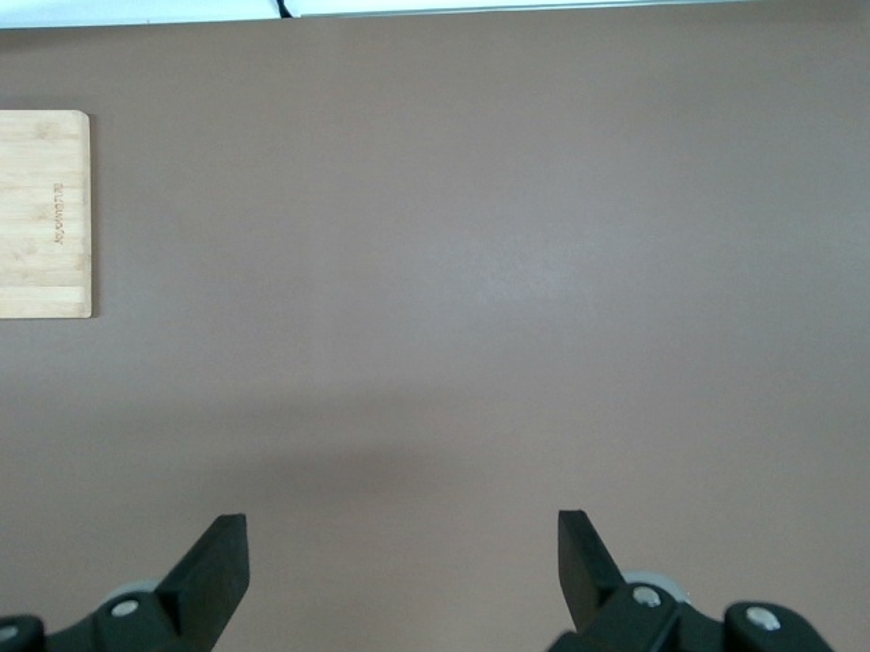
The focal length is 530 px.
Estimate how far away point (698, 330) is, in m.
0.618
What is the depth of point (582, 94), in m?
0.616
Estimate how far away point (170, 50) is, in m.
0.617
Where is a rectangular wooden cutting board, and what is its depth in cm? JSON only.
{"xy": [44, 143], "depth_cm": 59.7}
